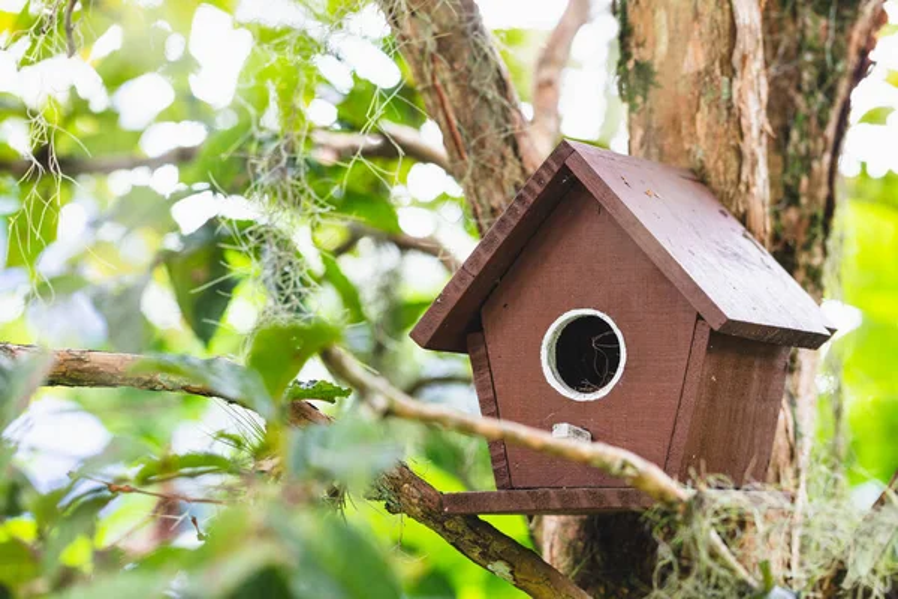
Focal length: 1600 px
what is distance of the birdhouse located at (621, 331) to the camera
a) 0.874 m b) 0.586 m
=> a
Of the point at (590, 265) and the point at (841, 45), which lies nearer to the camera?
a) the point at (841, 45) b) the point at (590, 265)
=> b
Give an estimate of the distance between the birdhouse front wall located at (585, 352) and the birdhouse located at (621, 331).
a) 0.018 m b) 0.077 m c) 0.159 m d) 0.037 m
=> b
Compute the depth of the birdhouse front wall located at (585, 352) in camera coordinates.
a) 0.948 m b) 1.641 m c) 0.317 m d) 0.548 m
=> a
